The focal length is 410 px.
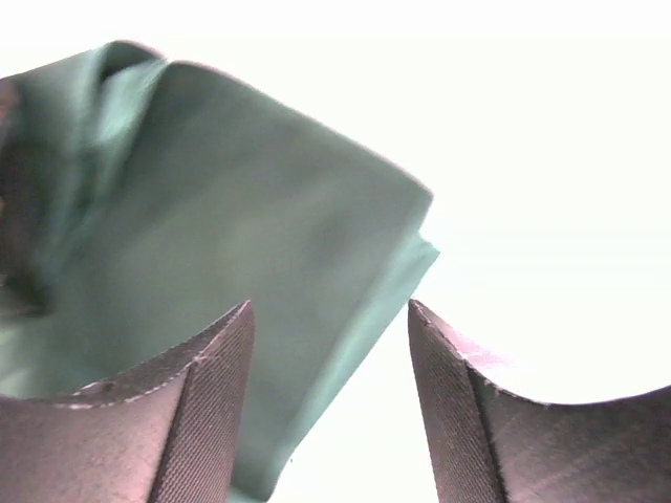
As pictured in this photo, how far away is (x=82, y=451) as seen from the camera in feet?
0.171

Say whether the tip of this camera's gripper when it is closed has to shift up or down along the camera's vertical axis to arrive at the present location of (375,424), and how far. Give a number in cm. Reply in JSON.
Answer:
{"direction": "down", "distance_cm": 7.0}

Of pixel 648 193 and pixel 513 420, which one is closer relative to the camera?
pixel 513 420

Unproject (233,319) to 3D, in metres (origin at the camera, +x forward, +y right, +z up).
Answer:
(0.128, -0.031, -0.021)

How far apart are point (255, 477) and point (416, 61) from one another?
22.9cm

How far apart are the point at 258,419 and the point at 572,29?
24.1 cm

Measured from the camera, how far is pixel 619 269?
0.194 metres

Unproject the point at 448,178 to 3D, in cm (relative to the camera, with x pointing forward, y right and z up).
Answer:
(19.2, 5.4, 3.5)

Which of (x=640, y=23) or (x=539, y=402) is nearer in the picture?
(x=539, y=402)

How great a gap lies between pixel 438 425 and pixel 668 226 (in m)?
0.162

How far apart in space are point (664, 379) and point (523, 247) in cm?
9.9

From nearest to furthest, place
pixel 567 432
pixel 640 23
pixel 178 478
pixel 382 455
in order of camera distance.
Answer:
pixel 567 432, pixel 178 478, pixel 640 23, pixel 382 455

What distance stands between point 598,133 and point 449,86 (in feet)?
0.233

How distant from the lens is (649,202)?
0.616ft

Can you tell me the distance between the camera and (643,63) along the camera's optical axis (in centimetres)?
17.8

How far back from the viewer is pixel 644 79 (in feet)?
0.587

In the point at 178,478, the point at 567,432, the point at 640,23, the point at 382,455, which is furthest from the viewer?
the point at 382,455

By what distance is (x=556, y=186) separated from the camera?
7.45 inches

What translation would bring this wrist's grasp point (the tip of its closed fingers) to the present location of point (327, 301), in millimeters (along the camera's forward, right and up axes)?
(64, -1, -5)

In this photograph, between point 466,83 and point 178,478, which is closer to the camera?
point 178,478

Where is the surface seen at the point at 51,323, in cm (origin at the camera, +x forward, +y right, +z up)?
(20.3, -14.1, -3.5)

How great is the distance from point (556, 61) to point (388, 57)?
0.074m

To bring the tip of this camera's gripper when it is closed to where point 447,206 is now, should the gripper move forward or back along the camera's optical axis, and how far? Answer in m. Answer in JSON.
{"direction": "forward", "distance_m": 0.046}

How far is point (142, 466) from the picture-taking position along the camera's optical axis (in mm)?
65

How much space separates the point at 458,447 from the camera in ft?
0.299

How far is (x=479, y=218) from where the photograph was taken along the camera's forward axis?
0.194 meters

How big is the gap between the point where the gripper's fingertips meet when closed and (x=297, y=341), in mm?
75
